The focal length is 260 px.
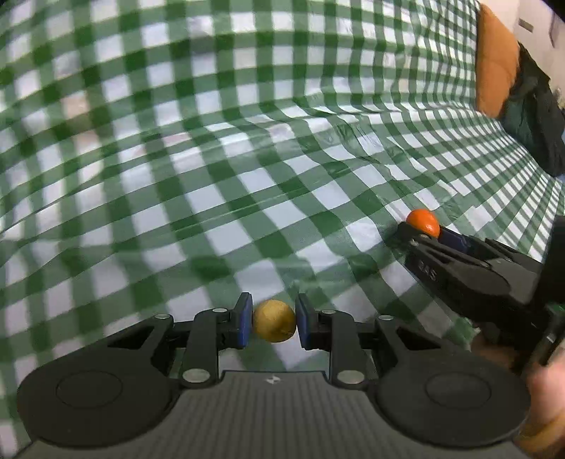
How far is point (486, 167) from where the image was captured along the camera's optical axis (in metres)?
0.399

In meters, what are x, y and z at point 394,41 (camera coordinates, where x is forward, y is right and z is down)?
(0.384, 0.241, -0.393)

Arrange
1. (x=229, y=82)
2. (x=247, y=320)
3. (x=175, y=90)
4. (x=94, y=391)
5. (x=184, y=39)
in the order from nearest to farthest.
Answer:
1. (x=94, y=391)
2. (x=247, y=320)
3. (x=184, y=39)
4. (x=175, y=90)
5. (x=229, y=82)

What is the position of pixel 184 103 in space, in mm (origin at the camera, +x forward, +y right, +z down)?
(320, -129, -185)

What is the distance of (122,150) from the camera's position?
0.291 meters

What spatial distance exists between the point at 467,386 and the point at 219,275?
193mm

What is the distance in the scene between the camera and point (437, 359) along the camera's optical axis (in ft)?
0.193

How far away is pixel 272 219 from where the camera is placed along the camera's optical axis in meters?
0.254

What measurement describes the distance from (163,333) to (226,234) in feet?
0.532

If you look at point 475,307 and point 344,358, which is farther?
point 475,307

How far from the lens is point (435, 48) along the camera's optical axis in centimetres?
43.2

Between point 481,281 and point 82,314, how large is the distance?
11.96 inches

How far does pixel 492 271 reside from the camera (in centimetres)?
14.1

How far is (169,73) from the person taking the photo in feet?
0.921

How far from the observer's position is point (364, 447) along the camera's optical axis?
3.6 cm

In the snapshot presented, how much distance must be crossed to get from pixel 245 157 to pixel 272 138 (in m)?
0.047

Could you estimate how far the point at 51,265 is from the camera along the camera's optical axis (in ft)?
0.621

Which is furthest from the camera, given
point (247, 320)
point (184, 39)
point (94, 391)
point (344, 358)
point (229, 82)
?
point (229, 82)

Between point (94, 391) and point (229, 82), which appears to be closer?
point (94, 391)

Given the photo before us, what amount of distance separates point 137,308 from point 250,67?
1.135ft

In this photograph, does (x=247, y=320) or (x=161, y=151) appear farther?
(x=161, y=151)

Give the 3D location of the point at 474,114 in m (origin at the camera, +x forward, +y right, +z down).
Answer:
(0.531, 0.569, -0.346)

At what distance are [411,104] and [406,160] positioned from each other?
26.8 centimetres
